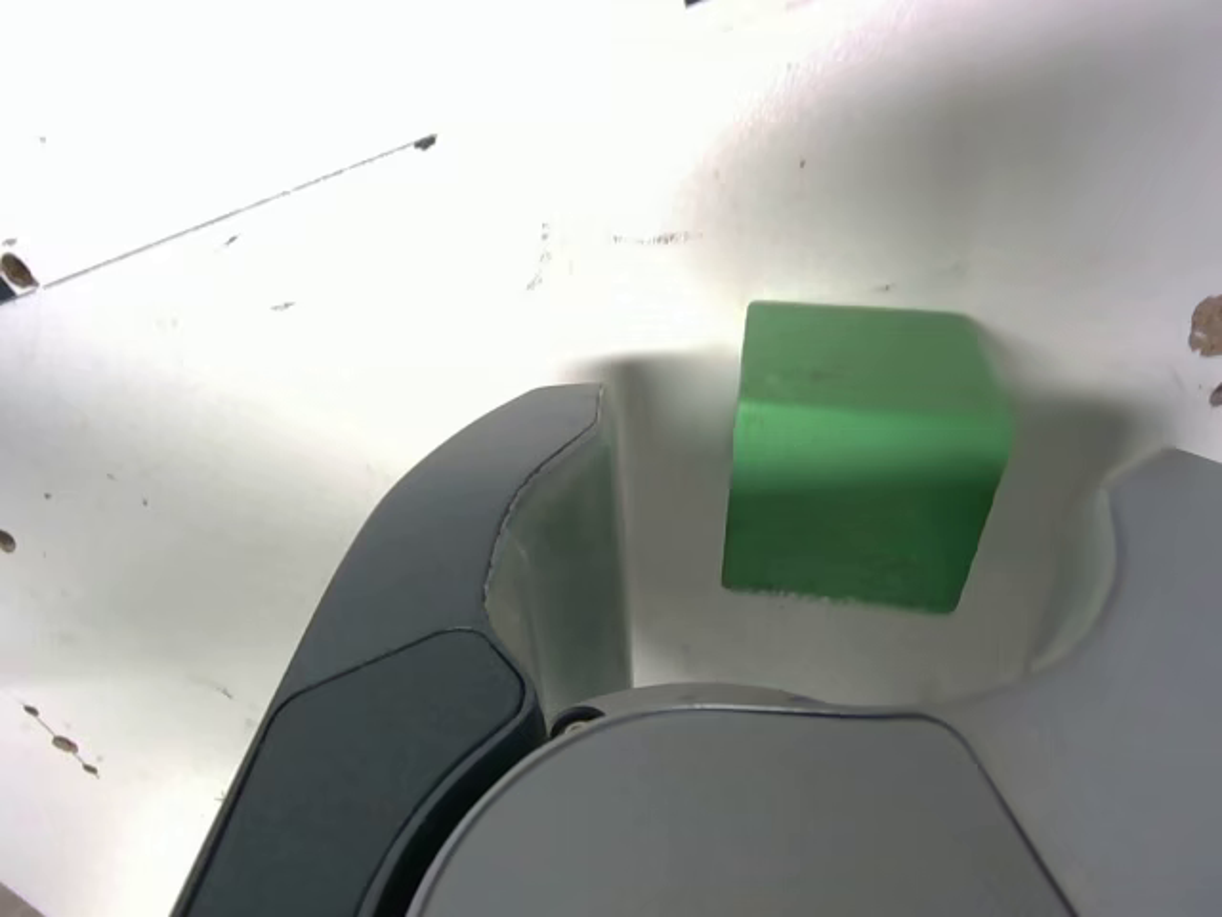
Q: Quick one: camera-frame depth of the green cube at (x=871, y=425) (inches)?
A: About 4.3 inches
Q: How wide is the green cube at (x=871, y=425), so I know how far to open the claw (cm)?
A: About 3.8 centimeters
